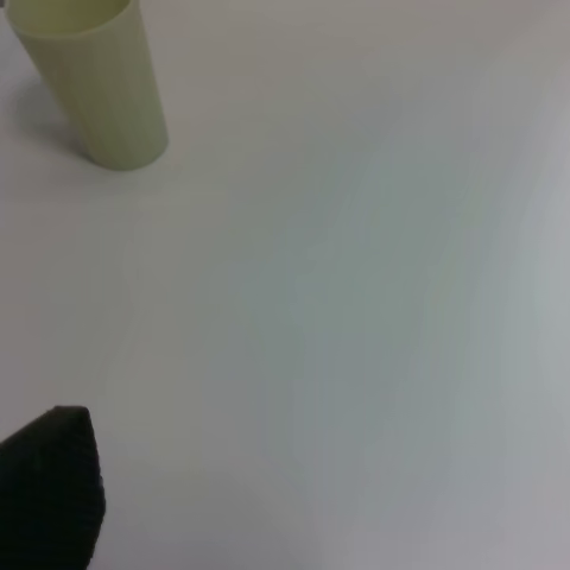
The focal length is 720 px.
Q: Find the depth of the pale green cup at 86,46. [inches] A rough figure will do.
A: 13
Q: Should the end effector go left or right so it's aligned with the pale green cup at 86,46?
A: left
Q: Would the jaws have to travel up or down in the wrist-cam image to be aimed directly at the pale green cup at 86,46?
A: up
